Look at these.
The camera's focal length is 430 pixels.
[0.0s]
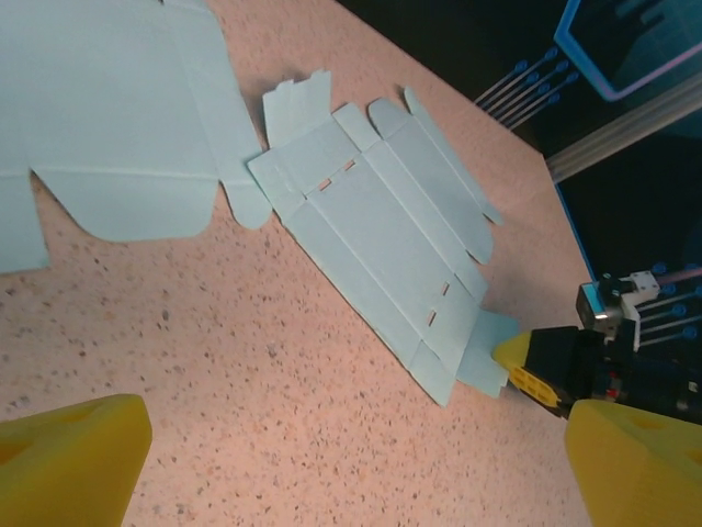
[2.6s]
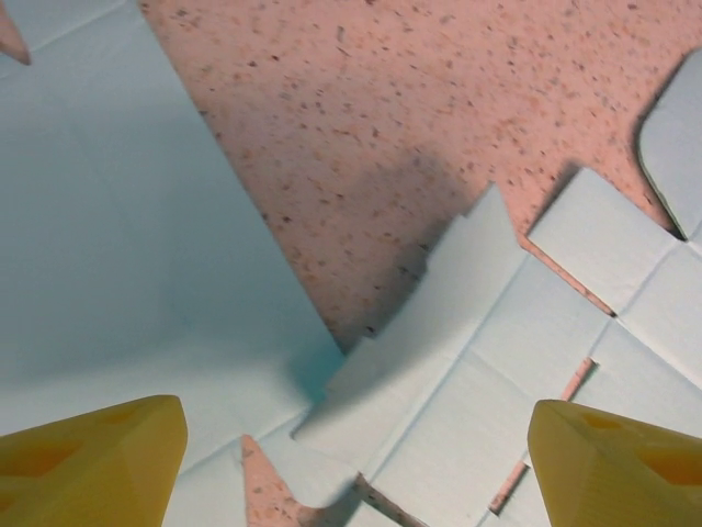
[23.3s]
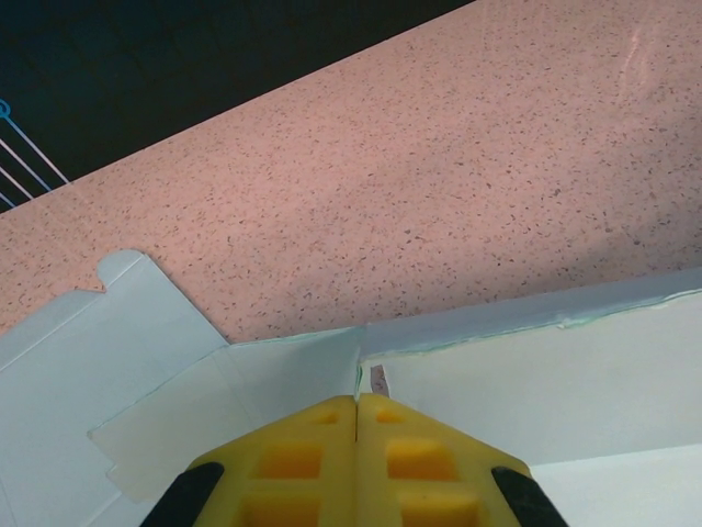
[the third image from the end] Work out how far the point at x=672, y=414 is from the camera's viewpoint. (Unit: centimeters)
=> 30.1
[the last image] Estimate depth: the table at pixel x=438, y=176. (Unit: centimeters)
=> 33.2
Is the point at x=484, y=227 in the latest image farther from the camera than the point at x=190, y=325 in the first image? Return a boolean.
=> true
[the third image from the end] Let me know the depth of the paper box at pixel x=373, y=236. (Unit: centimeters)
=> 36.2
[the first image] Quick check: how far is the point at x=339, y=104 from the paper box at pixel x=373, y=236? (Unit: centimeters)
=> 14.3
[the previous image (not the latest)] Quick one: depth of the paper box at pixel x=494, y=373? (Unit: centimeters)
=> 15.2
